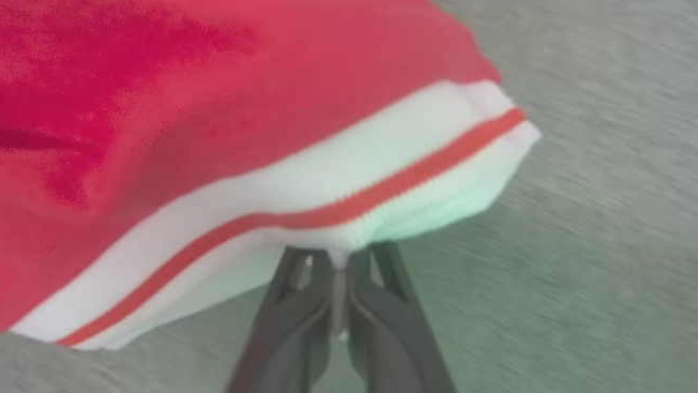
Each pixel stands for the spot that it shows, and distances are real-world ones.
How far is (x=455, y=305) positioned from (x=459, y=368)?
0.053 ft

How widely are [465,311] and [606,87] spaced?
0.246ft

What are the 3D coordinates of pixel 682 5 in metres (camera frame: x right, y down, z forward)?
(0.100, -0.057, 0.155)

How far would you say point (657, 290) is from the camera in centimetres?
14.7

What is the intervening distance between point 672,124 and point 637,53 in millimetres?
23

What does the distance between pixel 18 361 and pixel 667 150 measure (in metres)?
0.191

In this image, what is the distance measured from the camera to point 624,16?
0.154m

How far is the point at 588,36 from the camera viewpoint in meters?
0.153

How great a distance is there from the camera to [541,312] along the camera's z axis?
147 millimetres

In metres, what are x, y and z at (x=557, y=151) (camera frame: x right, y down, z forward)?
(0.058, -0.013, 0.149)

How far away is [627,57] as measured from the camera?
0.152 meters

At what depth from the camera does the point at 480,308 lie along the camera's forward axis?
0.485 feet

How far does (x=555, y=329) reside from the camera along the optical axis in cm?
14.7

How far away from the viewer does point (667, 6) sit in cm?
15.5

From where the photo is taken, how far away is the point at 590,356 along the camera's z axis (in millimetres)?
147

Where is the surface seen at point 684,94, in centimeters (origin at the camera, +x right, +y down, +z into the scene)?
(9.6, -2.9, 15.2)
